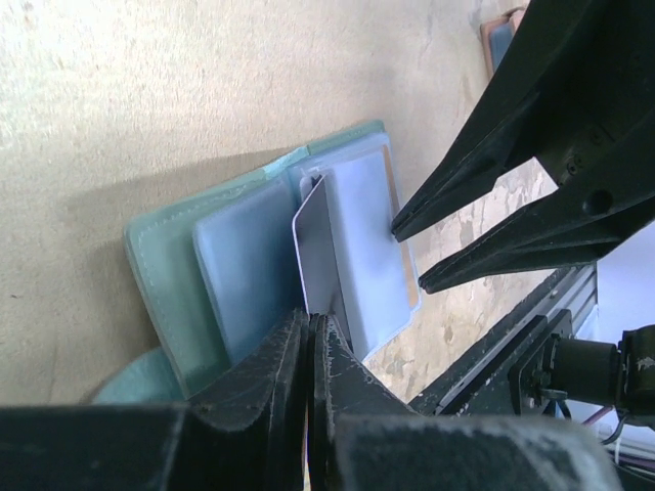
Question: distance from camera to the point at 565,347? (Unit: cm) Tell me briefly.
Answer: The range from the camera to the point at 565,347 is 45.0 centimeters.

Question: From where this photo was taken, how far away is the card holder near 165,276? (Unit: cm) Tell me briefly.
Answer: Measured from the camera, the card holder near 165,276 is 13.2 centimeters away.

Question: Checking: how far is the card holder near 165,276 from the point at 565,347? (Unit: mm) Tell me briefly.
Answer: The distance of the card holder near 165,276 from the point at 565,347 is about 444 millimeters.

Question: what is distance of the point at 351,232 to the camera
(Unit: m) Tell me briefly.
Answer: Relative to the camera, the point at 351,232 sits at a depth of 0.188 meters.

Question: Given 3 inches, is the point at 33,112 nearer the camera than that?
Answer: no

